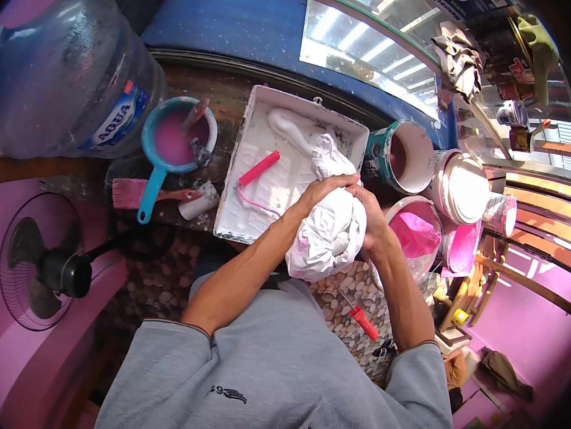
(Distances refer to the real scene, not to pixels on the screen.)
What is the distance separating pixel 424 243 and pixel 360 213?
24.1 cm

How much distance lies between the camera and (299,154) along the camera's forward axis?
503 millimetres

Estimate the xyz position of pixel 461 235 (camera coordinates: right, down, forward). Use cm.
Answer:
(60.6, 6.4, 57.1)

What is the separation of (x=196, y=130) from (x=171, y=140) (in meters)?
0.057

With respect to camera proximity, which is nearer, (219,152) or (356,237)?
(356,237)

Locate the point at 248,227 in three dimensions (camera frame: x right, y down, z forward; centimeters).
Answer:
(-8.3, 2.9, 48.8)

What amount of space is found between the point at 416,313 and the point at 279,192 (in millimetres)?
375

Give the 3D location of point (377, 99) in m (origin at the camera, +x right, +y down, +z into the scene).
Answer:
(0.244, -0.295, 0.479)

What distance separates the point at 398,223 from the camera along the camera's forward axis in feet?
1.614

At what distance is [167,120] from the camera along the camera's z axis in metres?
0.360

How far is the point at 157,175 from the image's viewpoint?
347 mm

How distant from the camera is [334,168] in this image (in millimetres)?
335

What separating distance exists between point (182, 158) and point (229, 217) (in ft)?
0.544

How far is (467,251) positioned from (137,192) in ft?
3.098

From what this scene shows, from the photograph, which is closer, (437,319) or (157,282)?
(157,282)

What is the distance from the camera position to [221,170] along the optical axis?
489 millimetres

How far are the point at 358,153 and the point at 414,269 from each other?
13.73 inches

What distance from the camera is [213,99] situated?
0.447m

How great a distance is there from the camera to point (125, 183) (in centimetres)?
36.0

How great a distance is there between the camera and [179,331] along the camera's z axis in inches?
8.47

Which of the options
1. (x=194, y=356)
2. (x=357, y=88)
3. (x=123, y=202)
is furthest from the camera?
(x=357, y=88)

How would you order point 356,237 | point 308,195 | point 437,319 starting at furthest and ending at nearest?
point 437,319 > point 308,195 > point 356,237
